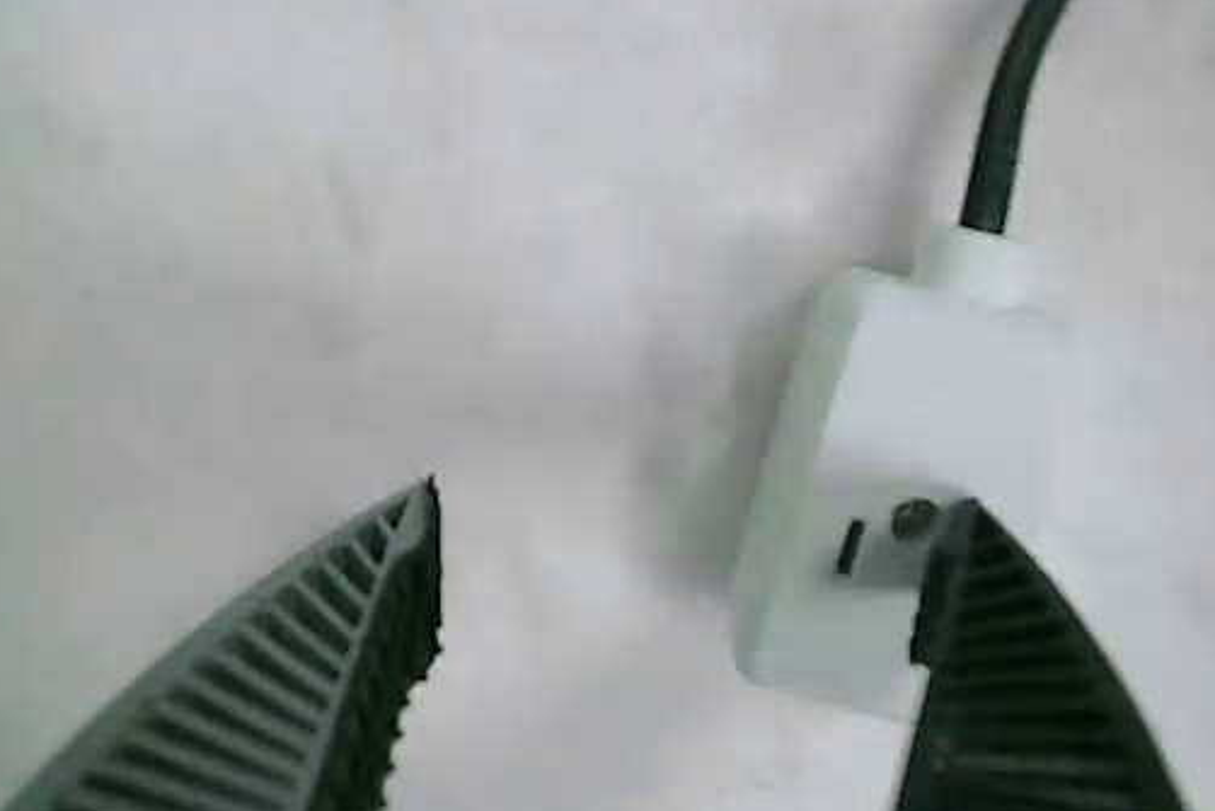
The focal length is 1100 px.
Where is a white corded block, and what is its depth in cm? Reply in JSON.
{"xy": [925, 383], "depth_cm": 11.6}
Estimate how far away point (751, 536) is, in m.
0.13
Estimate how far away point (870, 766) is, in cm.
13.9
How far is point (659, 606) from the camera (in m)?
0.13
